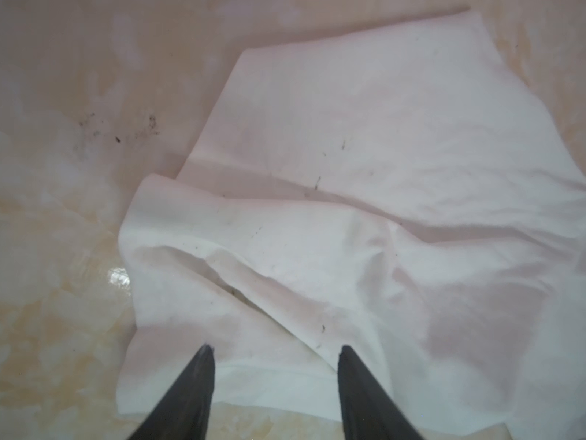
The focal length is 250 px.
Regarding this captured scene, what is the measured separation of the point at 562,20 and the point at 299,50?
0.770ft

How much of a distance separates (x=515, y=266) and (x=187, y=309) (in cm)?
28.9

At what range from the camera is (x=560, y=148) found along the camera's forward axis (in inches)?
9.74

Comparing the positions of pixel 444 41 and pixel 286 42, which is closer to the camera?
pixel 286 42

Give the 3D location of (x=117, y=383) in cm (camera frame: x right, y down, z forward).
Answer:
(-12.2, 10.5, 16.1)

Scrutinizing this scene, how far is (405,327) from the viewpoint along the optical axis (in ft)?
0.625

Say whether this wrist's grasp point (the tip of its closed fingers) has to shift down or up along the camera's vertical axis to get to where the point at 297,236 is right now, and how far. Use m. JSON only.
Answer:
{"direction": "up", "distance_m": 0.040}

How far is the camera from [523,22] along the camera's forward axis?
210 mm

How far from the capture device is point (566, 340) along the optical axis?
0.299m

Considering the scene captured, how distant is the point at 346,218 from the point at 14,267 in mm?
205

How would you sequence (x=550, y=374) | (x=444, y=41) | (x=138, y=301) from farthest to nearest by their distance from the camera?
(x=550, y=374)
(x=444, y=41)
(x=138, y=301)

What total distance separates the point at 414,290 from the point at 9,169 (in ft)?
0.895

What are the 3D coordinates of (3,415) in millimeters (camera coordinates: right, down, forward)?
(-184, 116, 143)

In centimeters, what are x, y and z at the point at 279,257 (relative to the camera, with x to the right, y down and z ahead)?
(-1.0, 2.4, 16.6)

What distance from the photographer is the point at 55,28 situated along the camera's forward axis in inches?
4.64

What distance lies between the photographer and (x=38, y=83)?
11.9cm

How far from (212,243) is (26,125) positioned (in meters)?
0.114

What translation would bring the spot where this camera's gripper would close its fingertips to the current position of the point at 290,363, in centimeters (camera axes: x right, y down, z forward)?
(0.5, 4.2, 7.7)

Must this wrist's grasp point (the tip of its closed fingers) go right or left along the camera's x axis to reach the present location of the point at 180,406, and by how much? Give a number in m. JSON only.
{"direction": "left", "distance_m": 0.022}

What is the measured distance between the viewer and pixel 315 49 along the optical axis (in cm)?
16.1

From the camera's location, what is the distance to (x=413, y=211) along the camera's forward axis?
0.207 m

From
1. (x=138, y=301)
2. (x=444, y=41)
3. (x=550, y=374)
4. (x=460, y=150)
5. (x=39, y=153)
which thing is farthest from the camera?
(x=550, y=374)

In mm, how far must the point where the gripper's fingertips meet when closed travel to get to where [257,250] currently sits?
76

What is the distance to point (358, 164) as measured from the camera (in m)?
0.184

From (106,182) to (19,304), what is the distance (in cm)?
8.6

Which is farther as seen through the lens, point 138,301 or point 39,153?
point 138,301
